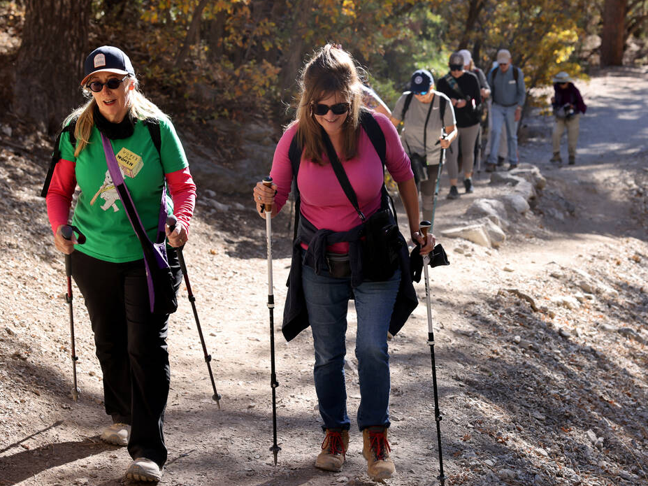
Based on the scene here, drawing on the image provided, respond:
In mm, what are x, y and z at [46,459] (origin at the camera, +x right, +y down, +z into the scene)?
(-1481, 1156, 4174)

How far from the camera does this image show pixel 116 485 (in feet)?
12.9

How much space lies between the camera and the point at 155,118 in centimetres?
384

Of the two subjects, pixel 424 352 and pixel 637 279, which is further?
pixel 637 279

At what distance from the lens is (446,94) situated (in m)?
10.9

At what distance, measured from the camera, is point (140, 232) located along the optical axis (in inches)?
148

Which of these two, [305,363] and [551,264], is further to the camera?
[551,264]

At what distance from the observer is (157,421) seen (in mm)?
3904

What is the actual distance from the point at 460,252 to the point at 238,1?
5.16 meters

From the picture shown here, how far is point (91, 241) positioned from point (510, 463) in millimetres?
2809

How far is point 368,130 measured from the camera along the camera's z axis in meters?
3.80

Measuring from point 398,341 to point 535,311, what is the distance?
2251mm

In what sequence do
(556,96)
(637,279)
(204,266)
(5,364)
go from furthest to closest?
(556,96)
(637,279)
(204,266)
(5,364)

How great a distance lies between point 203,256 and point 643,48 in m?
28.3

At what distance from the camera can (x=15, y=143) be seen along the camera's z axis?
920 centimetres

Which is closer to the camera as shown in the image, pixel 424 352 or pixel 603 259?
pixel 424 352

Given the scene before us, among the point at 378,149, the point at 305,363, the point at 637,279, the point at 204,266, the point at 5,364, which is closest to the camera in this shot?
the point at 378,149

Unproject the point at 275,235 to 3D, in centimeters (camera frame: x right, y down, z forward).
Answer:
(-66, -10, 1057)

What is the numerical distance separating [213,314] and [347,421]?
334cm

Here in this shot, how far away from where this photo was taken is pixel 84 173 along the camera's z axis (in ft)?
12.4

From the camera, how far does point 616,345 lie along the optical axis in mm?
8221

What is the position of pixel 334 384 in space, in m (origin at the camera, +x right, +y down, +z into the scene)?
(0.05, 0.72, 3.98)

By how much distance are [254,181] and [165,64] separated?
2.40 m
